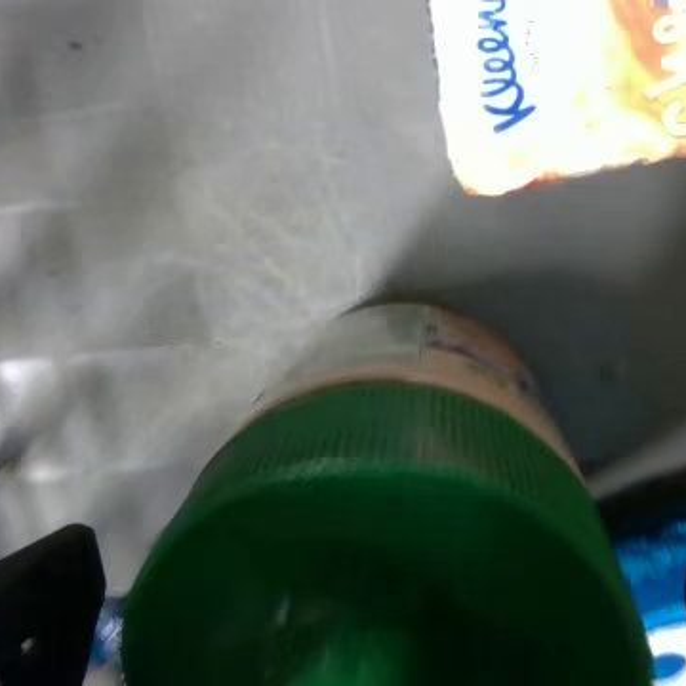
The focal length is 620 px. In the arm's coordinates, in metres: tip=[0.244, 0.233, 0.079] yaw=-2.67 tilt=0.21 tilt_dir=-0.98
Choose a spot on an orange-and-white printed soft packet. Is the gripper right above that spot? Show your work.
Orange-and-white printed soft packet: at (591, 84)
Going straight down, the gripper lands at: (394, 419)
Offset right in the image ≈ 0.033 m
Offset up in the image ≈ 0.074 m
Image right, in the arm's axes = (cos(yaw), sin(yaw)) = (cos(-2.67), sin(-2.67)) = (-0.891, -0.454)
Image up, in the arm's axes = (-sin(yaw), cos(yaw)) = (0.454, -0.891)
Move = offset right * image right + offset up * image up = 0.033 * (-0.891, -0.454) + 0.074 * (0.454, -0.891) = (0.004, -0.081) m
New position = tip + move = (0.244, 0.233) + (0.004, -0.081) = (0.248, 0.152) m
Length of the move = sqrt(0.004^2 + (-0.081)^2) = 0.081 m
Lined up (within 0.02 m)? 0.081 >= 0.02, so no
